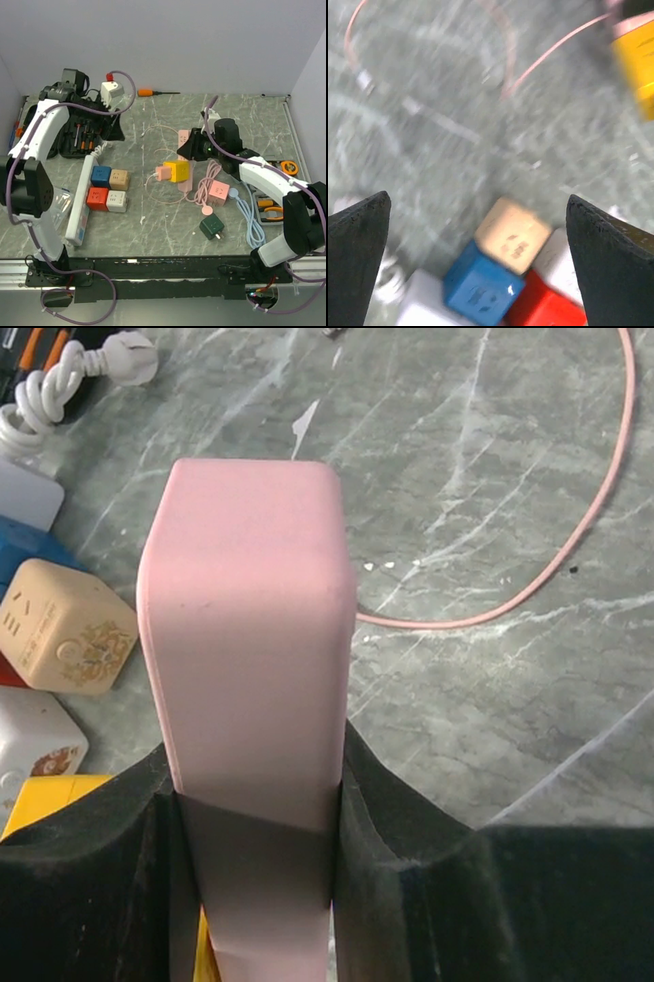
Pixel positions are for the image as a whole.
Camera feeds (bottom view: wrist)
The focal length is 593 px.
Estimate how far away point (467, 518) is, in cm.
26.7
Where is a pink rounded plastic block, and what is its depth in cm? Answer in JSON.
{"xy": [248, 601], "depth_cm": 7.4}
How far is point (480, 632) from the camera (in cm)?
25.9
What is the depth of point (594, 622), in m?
0.237
